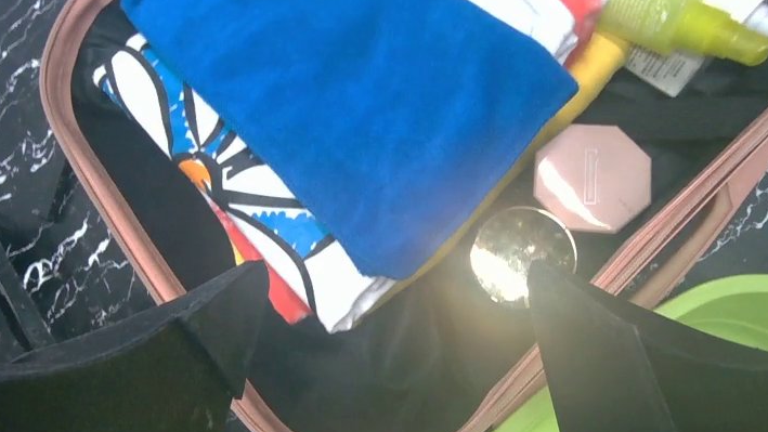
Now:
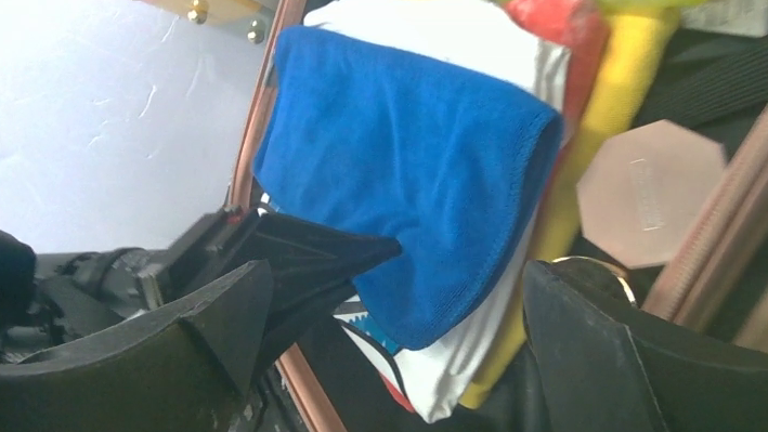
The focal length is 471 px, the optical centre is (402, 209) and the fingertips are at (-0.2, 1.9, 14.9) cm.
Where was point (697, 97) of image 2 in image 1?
[636, 120]
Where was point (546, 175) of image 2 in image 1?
[534, 135]
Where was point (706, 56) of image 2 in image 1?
[625, 95]
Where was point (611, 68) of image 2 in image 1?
[582, 72]
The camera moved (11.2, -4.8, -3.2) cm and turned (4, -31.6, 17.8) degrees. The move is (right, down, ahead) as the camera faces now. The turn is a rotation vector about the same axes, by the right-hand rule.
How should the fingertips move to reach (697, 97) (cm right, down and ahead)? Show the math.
Same point in image 1: (636, 120)
Lens distortion: small
Corrected for the turn = (636, 120) rotated by (-4, 31.6, -17.8) degrees = (1058, -54)
Disparity in x = 1058 − 697 = 361 px
Pixels from centre = 1058 − 402 = 656 px
Depth = (focal length × move right − pixels from centre × move ahead) / disparity = (471 × 11.2 − 656 × (-3.2)) / 361 = (5275.2 − (-2099.2)) / 361 = 7374.4 / 361 = 20.4 cm
Right of the camera = (x − centre x) × depth / focal length = (697 − 402) × 20.4 / 471 = 12.8 cm
Down from the camera = (y − centre y) × depth / focal length = (97 − 209) × 20.4 / 471 = -4.9 cm
From the fingertips = (right, down, depth) − fingertips = (12.8, -4.9, 20.4) − (-0.2, 1.9, 14.9) = (13.0, -6.8, 5.5) cm
Between the fingers? no
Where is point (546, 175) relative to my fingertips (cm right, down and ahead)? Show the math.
Same point in image 1: (534, 135)
Lens distortion: small
Corrected for the turn = (534, 135) rotated by (-4, 31.6, -17.8) degrees = (858, 46)
Disparity in x = 858 − 546 = 312 px
Pixels from centre = 858 − 402 = 456 px
Depth = (focal length × move right − pixels from centre × move ahead) / disparity = (471 × 11.2 − 456 × (-3.2)) / 312 = (5275.2 − (-1459.2)) / 312 = 6734.4 / 312 = 21.6 cm
Right of the camera = (x − centre x) × depth / focal length = (546 − 402) × 21.6 / 471 = 6.6 cm
Down from the camera = (y − centre y) × depth / focal length = (175 − 209) × 21.6 / 471 = -1.6 cm
From the fingertips = (right, down, depth) − fingertips = (6.6, -1.6, 21.6) − (-0.2, 1.9, 14.9) = (6.8, -3.5, 6.7) cm
Between the fingers? no
